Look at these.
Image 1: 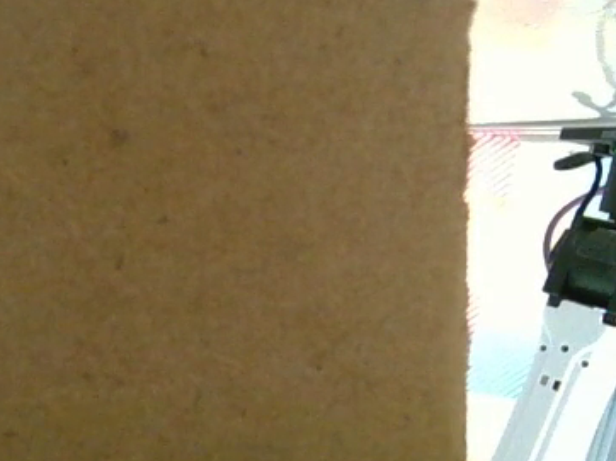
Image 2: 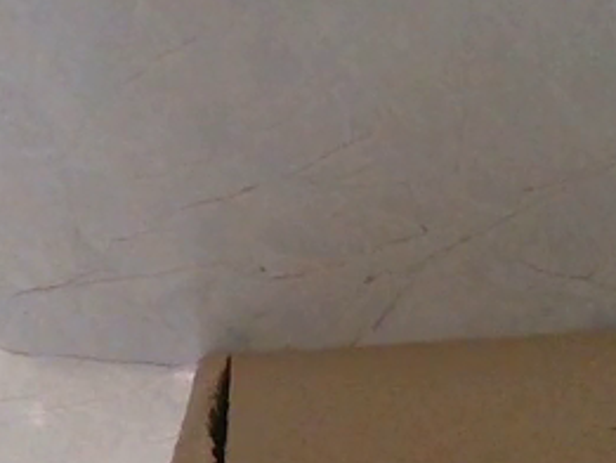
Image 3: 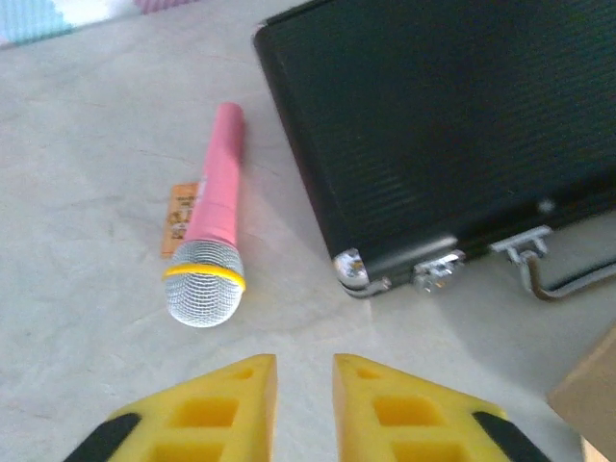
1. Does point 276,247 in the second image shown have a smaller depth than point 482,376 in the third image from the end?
Yes
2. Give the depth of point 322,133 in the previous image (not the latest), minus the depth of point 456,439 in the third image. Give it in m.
0.147
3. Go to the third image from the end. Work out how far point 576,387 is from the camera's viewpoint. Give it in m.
0.541
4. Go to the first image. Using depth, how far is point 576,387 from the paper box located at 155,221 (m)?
0.547
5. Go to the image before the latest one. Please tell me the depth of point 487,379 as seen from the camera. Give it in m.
0.206
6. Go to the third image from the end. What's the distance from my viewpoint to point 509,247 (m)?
0.906
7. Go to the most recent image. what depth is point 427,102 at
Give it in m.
0.213
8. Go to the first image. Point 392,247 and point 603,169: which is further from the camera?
point 603,169
